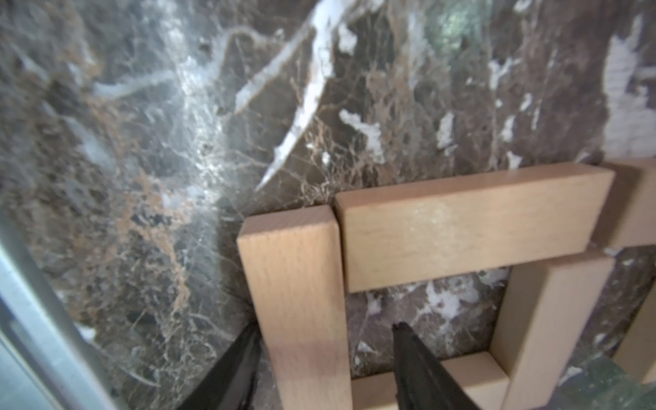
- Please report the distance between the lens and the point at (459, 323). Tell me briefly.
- Its depth is about 11.2 centimeters.
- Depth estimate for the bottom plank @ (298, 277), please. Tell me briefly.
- Maybe 7.2 centimeters.
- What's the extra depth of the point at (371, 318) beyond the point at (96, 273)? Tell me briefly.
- I'd say 2.5 centimeters.
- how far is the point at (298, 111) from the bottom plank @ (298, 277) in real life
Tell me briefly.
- My estimate is 4.7 centimeters.
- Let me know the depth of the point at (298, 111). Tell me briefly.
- The camera is 6.8 centimeters from the point at (298, 111).
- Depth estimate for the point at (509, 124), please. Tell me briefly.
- It's 7.9 centimeters away.
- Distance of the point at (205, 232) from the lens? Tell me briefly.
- Depth: 7.8 centimeters.
